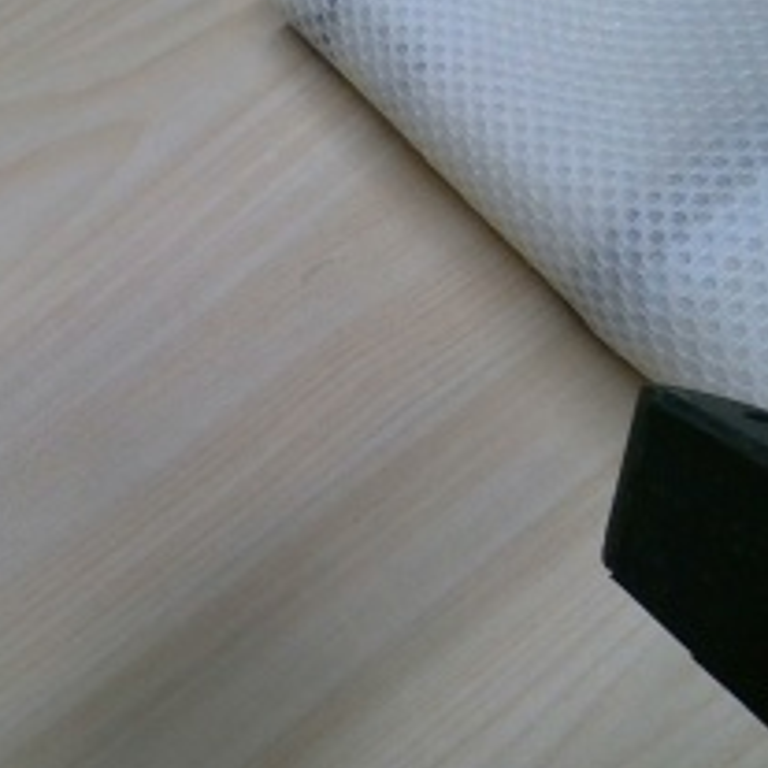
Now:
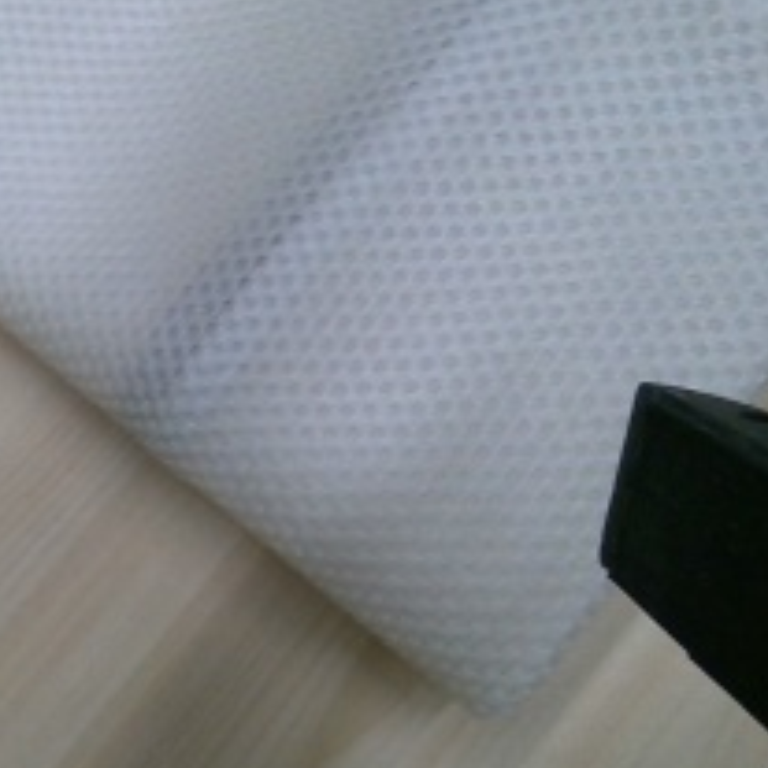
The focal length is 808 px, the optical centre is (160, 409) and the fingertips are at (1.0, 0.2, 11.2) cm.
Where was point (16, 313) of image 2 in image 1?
[466, 173]
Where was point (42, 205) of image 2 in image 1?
[519, 70]
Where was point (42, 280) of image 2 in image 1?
[505, 147]
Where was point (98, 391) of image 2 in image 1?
[545, 261]
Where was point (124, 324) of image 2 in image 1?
[593, 201]
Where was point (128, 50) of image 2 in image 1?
out of view
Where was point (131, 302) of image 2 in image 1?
[606, 180]
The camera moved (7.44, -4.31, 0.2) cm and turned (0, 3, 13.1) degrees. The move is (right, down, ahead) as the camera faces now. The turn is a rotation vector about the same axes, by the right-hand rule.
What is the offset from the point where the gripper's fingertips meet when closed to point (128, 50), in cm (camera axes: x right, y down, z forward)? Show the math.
In image 1: out of view, so can't triangulate
Depth ≈ 19.9 cm
Right of the camera = (x − centre x) × depth ÷ focal length = (128 − 160) × 19.9 ÷ 808 = -0.8 cm
Down from the camera = (y − centre y) × depth ÷ focal length = (50 − 409) × 19.9 ÷ 808 = -8.8 cm
Offset = (right, down, depth) − fingertips = (-0.8, -8.8, 19.9) − (1.0, 0.2, 11.2) = (-1.8, -9.0, 8.7) cm
Would the fingertips close on that exact spot? no
